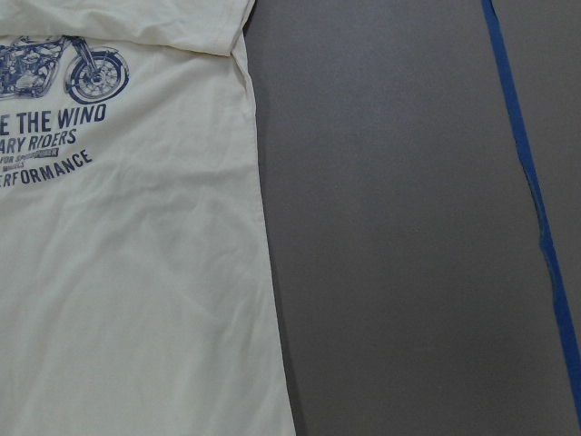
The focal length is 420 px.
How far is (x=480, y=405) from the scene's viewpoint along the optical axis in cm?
26.4

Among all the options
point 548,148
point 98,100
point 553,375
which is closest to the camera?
point 553,375

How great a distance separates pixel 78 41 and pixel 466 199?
331mm

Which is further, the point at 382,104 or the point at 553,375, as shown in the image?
the point at 382,104

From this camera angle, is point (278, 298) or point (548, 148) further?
point (548, 148)

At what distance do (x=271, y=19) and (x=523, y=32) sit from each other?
202mm

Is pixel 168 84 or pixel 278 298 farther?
pixel 168 84

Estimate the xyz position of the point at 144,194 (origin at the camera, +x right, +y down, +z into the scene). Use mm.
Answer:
(-108, -16, 308)

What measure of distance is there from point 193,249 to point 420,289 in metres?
0.159

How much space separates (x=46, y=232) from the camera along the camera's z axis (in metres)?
0.300

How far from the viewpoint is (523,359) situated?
270mm

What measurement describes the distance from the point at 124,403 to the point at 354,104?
0.264 metres

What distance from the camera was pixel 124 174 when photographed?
12.29 inches

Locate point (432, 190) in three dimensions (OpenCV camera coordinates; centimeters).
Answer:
(10.1, -1.9, 30.2)

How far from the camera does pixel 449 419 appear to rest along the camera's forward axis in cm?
26.2

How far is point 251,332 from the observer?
0.917 feet

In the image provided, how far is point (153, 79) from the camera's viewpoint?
334 mm

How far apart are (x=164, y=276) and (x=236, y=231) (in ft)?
0.192

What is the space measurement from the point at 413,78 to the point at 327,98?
2.71 inches

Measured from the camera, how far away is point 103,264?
0.294m

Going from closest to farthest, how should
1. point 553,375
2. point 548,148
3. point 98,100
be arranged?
1. point 553,375
2. point 548,148
3. point 98,100

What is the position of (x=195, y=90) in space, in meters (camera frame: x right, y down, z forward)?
(-0.076, -0.100, 0.331)

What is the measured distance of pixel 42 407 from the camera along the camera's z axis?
0.269 meters
